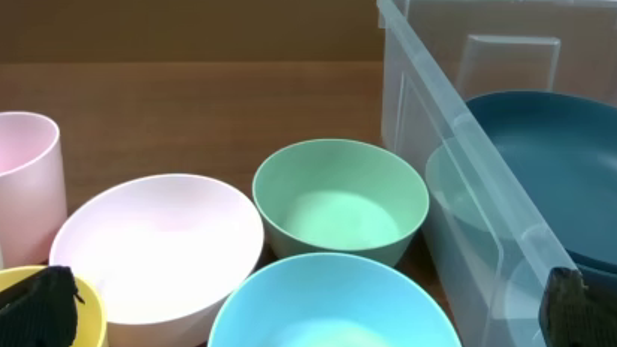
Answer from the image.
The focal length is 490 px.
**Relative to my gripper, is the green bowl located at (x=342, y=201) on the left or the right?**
right

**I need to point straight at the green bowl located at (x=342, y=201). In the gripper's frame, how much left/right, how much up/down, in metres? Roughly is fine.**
right 0.02 m, then down 0.15 m

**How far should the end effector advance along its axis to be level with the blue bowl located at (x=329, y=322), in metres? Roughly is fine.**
roughly 0.13 m

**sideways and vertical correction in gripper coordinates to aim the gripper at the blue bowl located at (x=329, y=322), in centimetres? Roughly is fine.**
right 1 cm, then down 15 cm

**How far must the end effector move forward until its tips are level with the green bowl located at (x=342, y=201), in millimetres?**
roughly 244 mm

